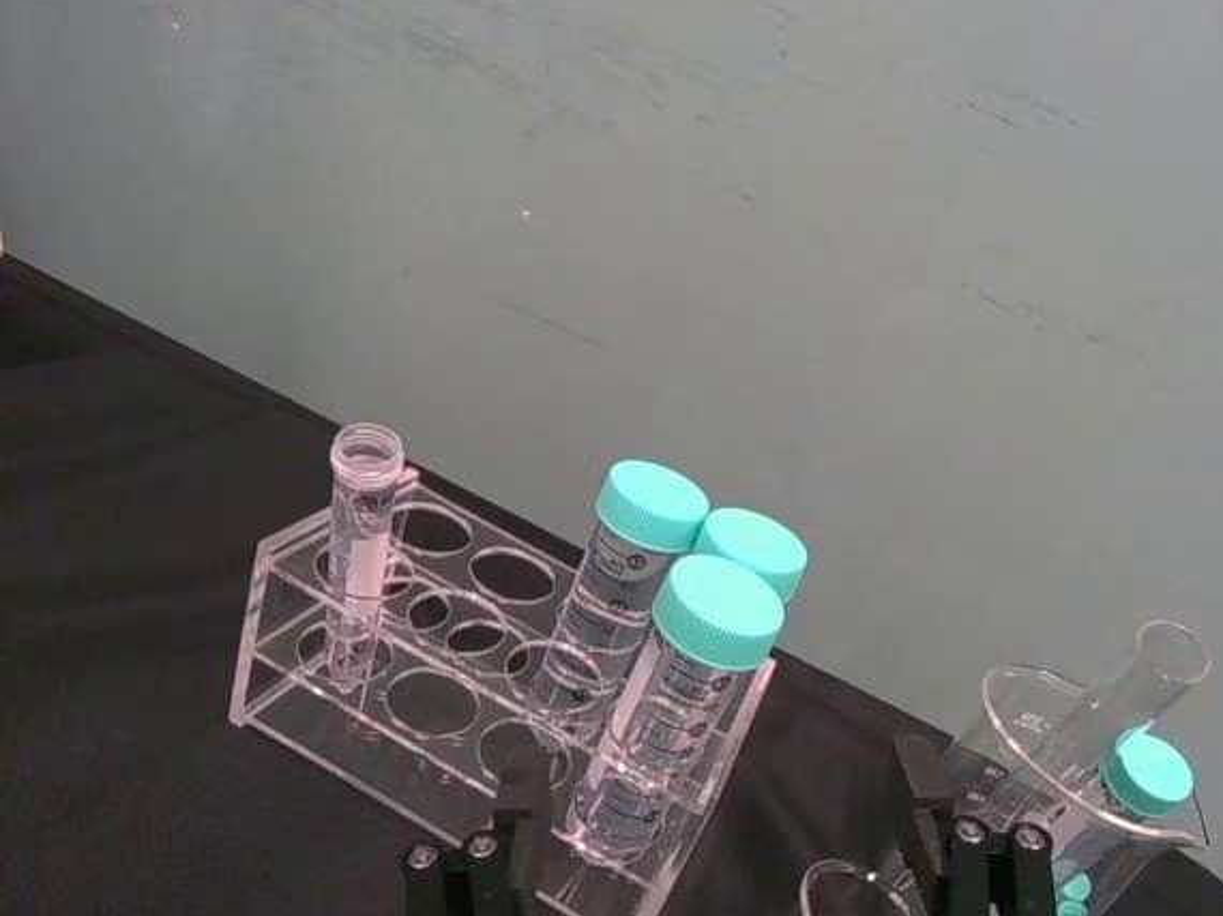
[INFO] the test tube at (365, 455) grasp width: 0.6 inches.
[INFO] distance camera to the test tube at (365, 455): 8.9 inches.
